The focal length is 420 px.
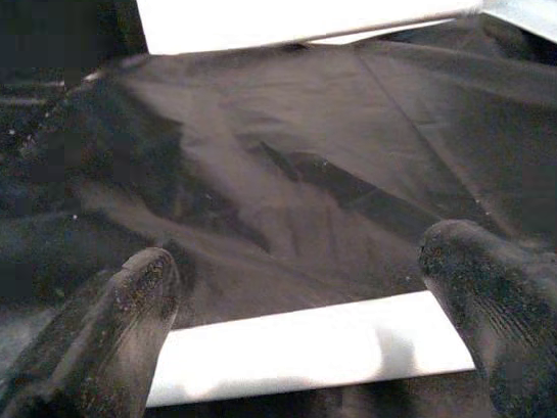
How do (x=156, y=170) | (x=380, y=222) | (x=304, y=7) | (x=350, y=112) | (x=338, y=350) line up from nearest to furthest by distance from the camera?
(x=338, y=350)
(x=380, y=222)
(x=156, y=170)
(x=350, y=112)
(x=304, y=7)

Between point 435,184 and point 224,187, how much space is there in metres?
0.131

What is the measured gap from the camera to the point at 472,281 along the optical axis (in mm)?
84

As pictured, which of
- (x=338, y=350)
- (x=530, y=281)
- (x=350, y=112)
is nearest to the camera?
(x=530, y=281)

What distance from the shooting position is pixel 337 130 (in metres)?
0.331

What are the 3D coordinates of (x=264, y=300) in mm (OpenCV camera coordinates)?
(-6, 40, 179)

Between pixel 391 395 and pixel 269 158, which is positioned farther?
pixel 269 158

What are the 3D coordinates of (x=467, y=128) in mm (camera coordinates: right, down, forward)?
(145, -62, 325)

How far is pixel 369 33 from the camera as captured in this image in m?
0.549

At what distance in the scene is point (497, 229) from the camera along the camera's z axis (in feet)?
0.724

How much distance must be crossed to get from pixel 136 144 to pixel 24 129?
11.2cm

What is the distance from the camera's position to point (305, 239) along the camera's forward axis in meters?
0.216

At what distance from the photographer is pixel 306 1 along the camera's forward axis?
1.712ft

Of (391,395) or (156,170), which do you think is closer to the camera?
(391,395)

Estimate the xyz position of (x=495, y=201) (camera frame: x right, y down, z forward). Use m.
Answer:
(0.124, -0.004, 0.242)

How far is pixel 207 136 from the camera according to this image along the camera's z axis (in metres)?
0.328

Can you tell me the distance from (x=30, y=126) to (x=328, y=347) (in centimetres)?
33.8

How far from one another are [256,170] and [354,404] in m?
0.169

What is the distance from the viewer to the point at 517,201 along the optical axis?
241 millimetres

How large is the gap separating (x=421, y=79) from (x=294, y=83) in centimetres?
12.6

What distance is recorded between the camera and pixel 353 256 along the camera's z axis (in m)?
0.205

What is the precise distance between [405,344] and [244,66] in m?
0.413
